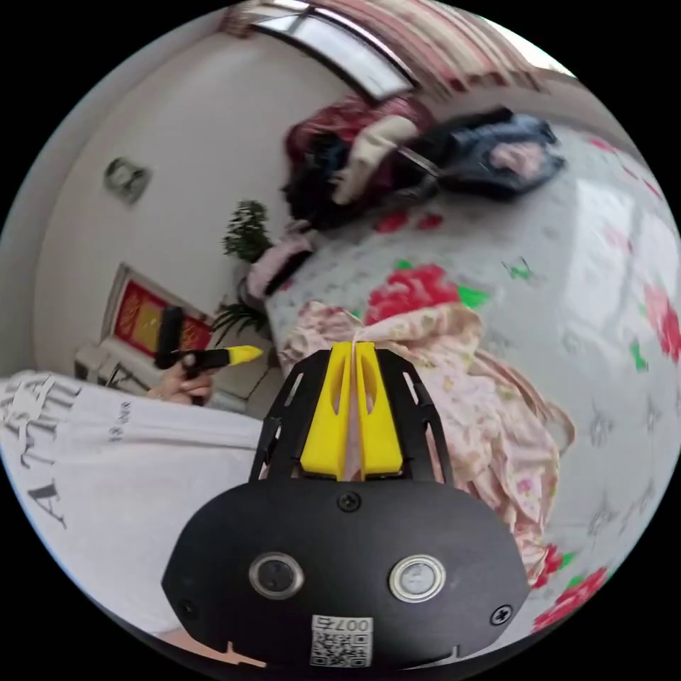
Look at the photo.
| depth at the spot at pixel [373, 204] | 643 millimetres |
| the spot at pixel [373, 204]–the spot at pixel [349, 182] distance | 125 millimetres |
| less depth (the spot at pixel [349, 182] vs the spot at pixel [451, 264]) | The spot at pixel [451, 264] |
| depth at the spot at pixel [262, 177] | 1160 millimetres |
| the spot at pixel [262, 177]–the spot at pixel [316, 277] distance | 1252 millimetres |
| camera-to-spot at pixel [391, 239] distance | 540 millimetres |
